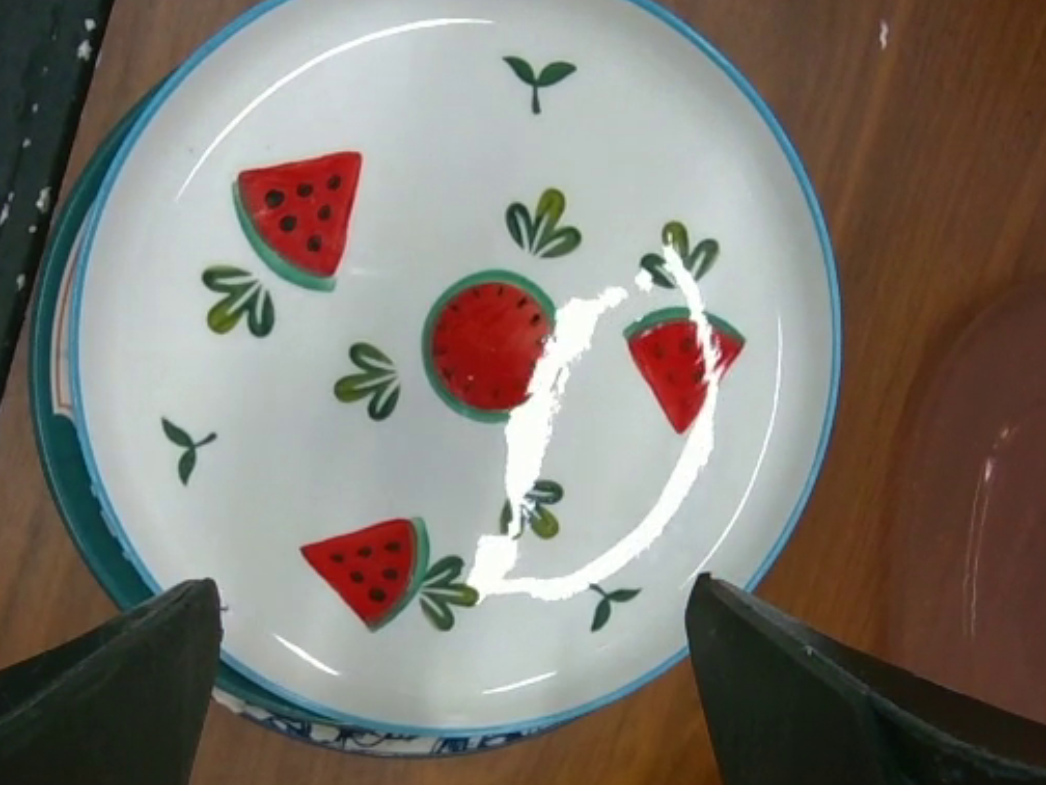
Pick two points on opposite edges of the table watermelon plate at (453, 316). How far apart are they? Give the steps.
True size ≈ 20.5 cm
Edges: (69, 361), (837, 361)
Size in the image = 837 - 69 = 768 px
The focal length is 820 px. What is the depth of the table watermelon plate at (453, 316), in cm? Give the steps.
Depth = focal length * true size / size in the image = 820 * 20.5 / 768 = 21.9 cm
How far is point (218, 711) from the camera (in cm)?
26.4
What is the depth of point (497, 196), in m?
0.219
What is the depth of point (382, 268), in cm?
21.9
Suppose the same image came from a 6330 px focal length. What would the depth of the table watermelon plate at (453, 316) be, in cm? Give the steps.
Depth = focal length * true size / size in the image = 6330 * 20.5 / 768 = 169.0 cm
